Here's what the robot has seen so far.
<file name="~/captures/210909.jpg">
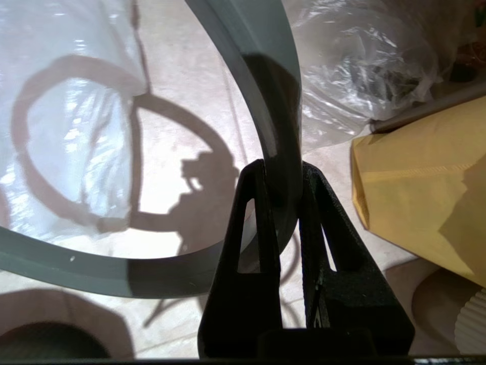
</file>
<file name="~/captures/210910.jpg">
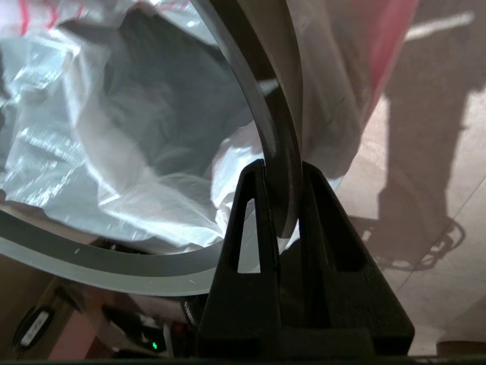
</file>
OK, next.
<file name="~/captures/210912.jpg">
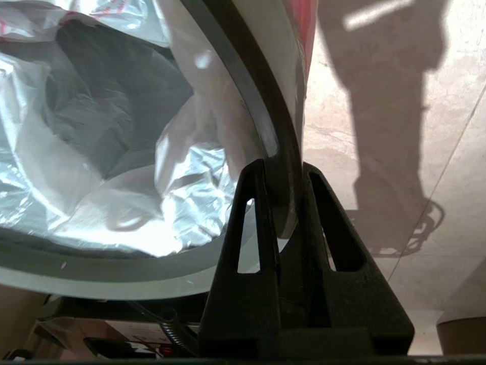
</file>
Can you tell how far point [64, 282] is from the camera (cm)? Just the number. 21.0
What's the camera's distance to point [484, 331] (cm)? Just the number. 90.8
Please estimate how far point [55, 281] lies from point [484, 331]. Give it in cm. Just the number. 113.9
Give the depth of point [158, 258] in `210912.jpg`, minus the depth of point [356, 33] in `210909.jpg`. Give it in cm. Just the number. -18.2
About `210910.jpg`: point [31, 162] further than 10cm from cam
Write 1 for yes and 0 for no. 1
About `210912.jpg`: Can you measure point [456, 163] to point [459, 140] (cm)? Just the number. 5.2
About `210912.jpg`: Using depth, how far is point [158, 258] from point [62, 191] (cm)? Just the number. 7.3
